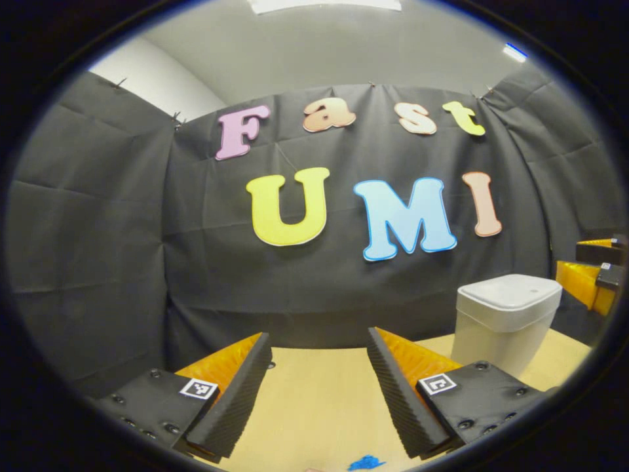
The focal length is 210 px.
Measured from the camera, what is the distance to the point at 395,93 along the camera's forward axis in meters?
0.811

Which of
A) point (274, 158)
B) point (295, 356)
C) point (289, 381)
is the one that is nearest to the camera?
point (289, 381)

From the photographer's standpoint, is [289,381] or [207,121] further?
[207,121]

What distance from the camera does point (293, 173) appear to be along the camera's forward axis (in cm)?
81.6

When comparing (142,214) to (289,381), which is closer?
(289,381)

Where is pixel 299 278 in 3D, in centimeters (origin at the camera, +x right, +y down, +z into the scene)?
(-5.4, 17.7, 74.5)

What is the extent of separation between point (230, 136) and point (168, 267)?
779 mm

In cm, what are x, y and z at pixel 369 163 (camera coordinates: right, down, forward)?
(21.9, -32.7, 76.7)

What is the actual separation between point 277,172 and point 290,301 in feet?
1.923

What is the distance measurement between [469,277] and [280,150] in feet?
3.226

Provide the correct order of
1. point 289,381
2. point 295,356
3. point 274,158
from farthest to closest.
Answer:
point 274,158 > point 295,356 > point 289,381

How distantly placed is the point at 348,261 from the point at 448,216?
44.6 cm

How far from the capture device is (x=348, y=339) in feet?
2.267

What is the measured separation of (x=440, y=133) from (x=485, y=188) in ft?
1.156

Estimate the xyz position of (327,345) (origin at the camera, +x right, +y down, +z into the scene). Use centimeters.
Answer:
(5.0, 47.2, 70.0)

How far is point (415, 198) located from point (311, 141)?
0.508m

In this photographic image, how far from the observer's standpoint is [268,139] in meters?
0.859

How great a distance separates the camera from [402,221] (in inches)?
28.16

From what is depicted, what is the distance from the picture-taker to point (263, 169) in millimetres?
834

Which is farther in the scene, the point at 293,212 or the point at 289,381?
the point at 293,212

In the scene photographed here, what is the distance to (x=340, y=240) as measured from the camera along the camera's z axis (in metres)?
0.748

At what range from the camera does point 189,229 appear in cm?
81.9

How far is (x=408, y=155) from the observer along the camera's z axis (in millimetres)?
743
